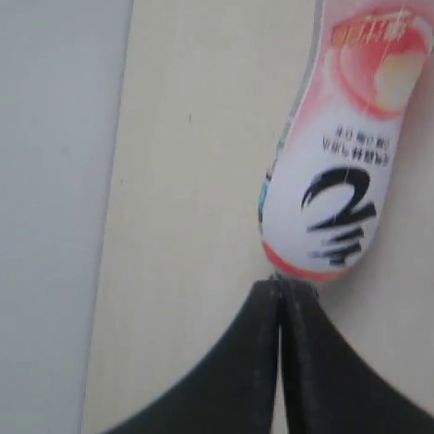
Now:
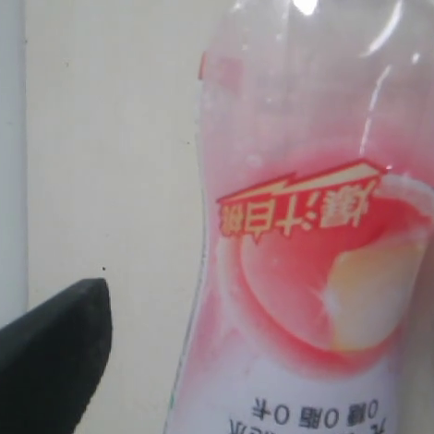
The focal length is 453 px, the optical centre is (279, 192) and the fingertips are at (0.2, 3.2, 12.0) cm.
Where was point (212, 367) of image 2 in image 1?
[316, 112]
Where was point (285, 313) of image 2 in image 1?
[356, 86]
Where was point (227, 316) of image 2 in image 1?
[327, 87]
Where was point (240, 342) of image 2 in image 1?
[332, 99]
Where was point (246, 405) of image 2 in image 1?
[332, 130]
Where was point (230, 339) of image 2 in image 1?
[327, 98]
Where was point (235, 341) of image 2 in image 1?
[330, 99]
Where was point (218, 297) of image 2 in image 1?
[322, 80]
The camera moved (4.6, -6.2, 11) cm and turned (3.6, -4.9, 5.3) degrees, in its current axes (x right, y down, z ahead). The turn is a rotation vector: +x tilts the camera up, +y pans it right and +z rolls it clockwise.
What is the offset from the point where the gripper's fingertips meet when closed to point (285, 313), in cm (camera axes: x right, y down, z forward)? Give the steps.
Same point in image 1: (356, 86)
Lens distortion: small
Without the rotation = (356, 86) rotated by (-3.6, 4.9, -5.3) degrees = (386, 106)
Parallax in y = 106 − 313 = -207 px
Pixels from centre = 106 − 192 = -86 px
Depth = (focal length × move down − pixels from centre × move ahead) ÷ parallax = (453 × (-6.2) − (-86) × 11) ÷ (-207) = (-2808.6 − (-946)) ÷ (-207) = -1862.6 ÷ (-207) = 9.0 cm
Right of the camera = (x − centre x) × depth ÷ focal length = (285 − 279) × 9.0 ÷ 453 = 0.1 cm
Down from the camera = (y − centre y) × depth ÷ focal length = (313 − 192) × 9.0 ÷ 453 = 2.4 cm
Offset = (right, down, depth) − fingertips = (0.1, 2.4, 9.0) − (0.2, 3.2, 12.0) = (-0.1, -0.8, -3.0) cm
Between the fingers? maybe
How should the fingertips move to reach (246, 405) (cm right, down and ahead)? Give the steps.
Same point in image 1: (332, 130)
Lens distortion: small
Without the rotation = (332, 130) rotated by (-3.6, 4.9, -5.3) degrees = (366, 152)
Parallax in y = 152 − 405 = -253 px
Pixels from centre = 152 − 192 = -40 px
Depth = (focal length × move down − pixels from centre × move ahead) ÷ parallax = (453 × (-6.2) − (-40) × 11) ÷ (-253) = (-2808.6 − (-440)) ÷ (-253) = -2368.6 ÷ (-253) = 9.4 cm
Right of the camera = (x − centre x) × depth ÷ focal length = (246 − 279) × 9.4 ÷ 453 = -0.7 cm
Down from the camera = (y − centre y) × depth ÷ focal length = (405 − 192) × 9.4 ÷ 453 = 4.4 cm
Offset = (right, down, depth) − fingertips = (-0.7, 4.4, 9.4) − (0.2, 3.2, 12.0) = (-0.9, 1.2, -2.6) cm
Between the fingers? maybe
